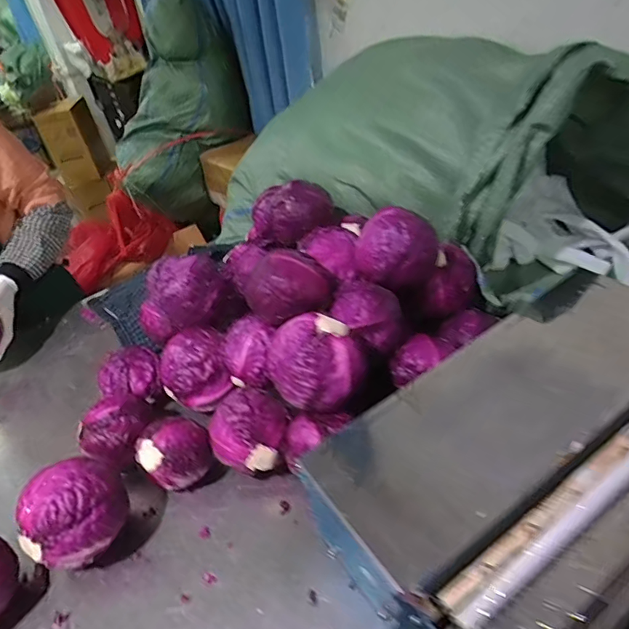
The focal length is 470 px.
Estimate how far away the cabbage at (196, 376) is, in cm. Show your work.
Opposite edges: (197, 328), (197, 412)
Actual size ~ 13.6 cm
Apparent size = 412 - 328 = 84 px
Depth = focal length * actual size / apparent size = 470 * 13.6 / 84 = 76.1 cm
